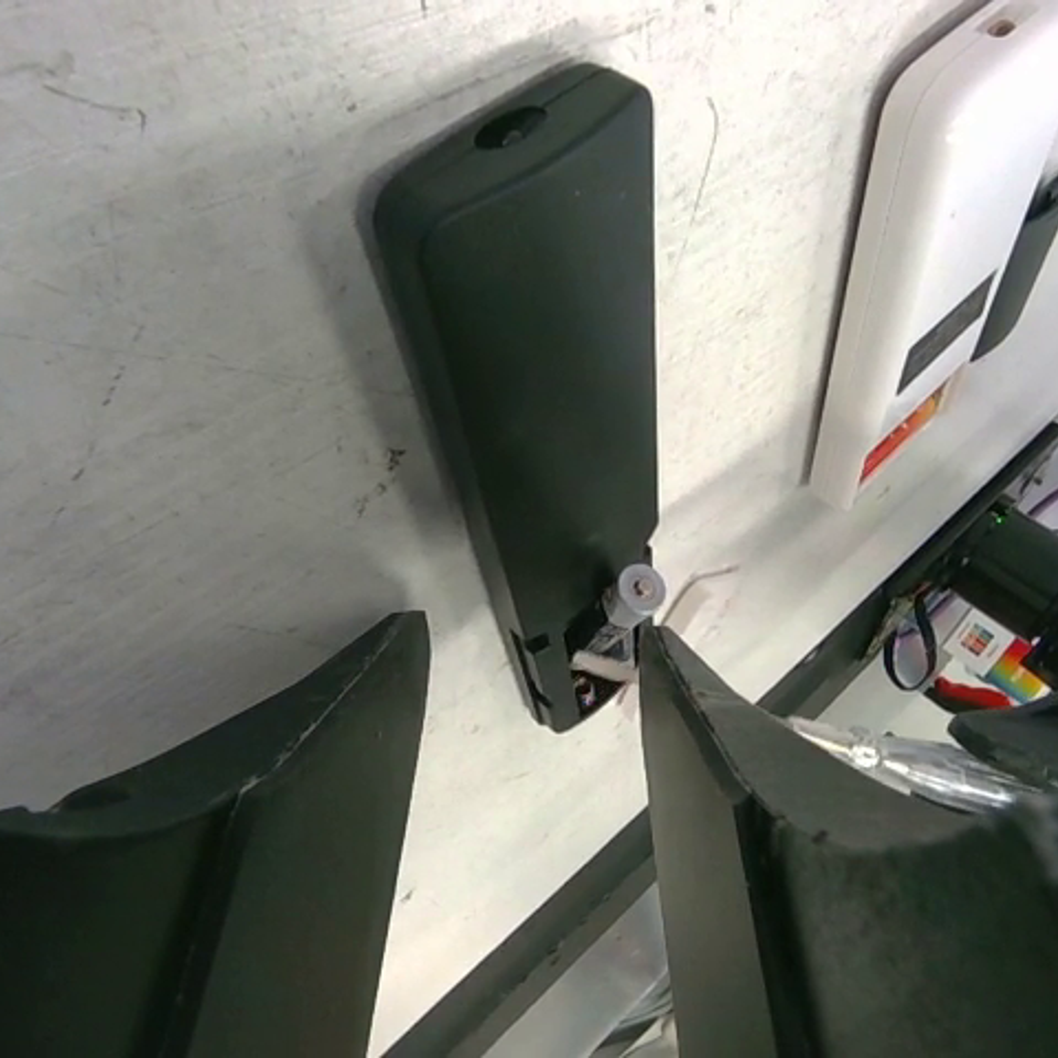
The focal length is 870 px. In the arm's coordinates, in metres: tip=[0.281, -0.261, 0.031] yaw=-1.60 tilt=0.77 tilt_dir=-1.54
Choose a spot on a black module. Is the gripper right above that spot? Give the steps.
Black module: at (512, 230)
Spot straight below the gripper: (494, 606)
Offset right in the picture ≈ 0.004 m
Offset up in the picture ≈ 0.072 m
Picture right, in the arm's axes = (cos(yaw), sin(yaw)) = (cos(-1.60), sin(-1.60)) = (-0.029, -1.000)
Picture up, in the arm's axes = (-sin(yaw), cos(yaw)) = (1.000, -0.029)
Move = offset right * picture right + offset up * picture up = 0.004 * (-0.029, -1.000) + 0.072 * (1.000, -0.029) = (0.072, -0.006) m
New position = tip + move = (0.281, -0.261) + (0.072, -0.006) = (0.353, -0.267) m
Length of the move = sqrt(0.072^2 + (-0.006)^2) = 0.072 m
Lined up (within 0.02 m)? 0.072 >= 0.02, so no
